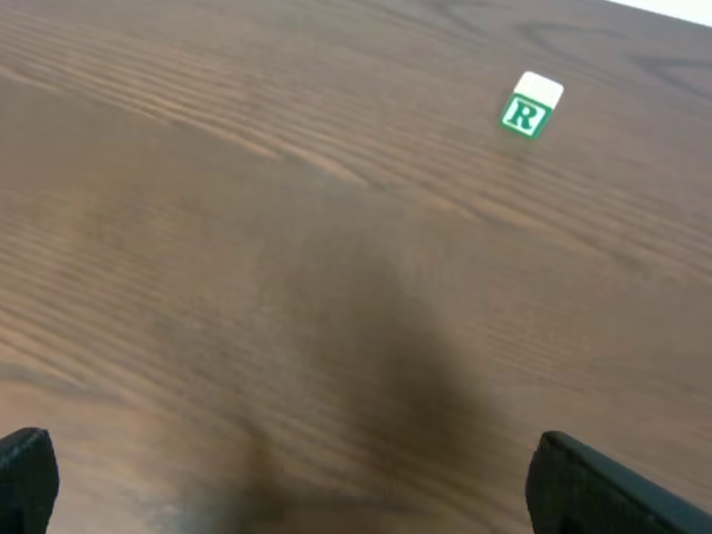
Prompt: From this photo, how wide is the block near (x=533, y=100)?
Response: 0.029 meters

